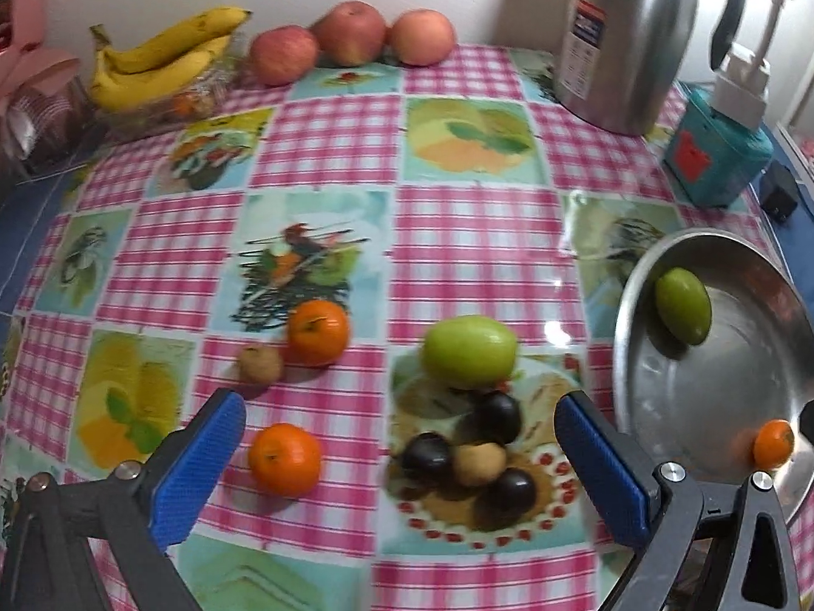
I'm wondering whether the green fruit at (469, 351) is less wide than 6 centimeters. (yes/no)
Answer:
yes
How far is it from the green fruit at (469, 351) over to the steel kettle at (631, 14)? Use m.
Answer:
0.303 meters
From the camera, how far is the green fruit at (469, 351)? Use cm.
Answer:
17.6 centimeters
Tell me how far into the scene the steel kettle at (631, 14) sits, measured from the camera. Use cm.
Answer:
20.3 centimeters
